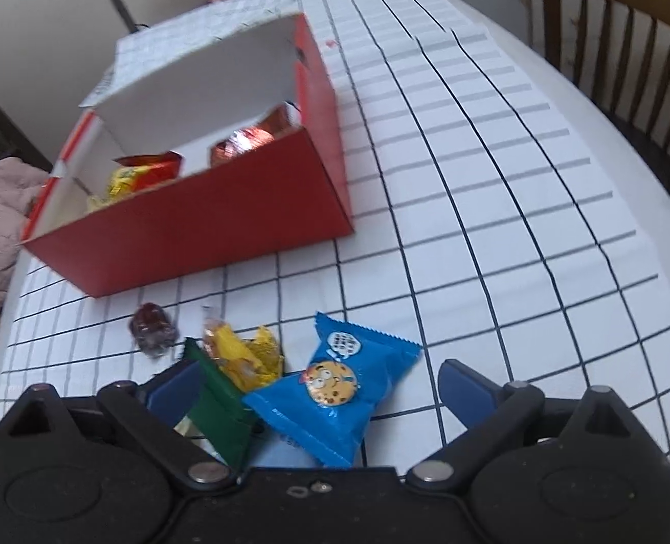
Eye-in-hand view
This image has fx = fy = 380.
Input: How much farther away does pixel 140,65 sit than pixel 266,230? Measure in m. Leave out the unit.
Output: 0.417
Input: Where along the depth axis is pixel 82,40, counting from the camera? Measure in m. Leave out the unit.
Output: 0.786
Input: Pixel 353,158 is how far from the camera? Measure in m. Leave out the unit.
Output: 0.334
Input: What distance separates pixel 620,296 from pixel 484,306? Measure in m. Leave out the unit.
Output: 0.100
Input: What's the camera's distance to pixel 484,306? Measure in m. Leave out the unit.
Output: 0.232
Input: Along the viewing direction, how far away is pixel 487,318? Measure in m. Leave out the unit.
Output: 0.228
